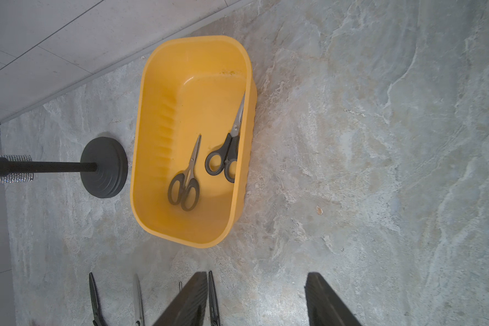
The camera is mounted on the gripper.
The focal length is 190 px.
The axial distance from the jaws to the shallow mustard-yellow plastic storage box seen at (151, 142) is 21.9 centimetres.
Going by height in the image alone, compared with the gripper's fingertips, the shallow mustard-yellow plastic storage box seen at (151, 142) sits higher.
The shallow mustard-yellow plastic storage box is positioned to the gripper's left.
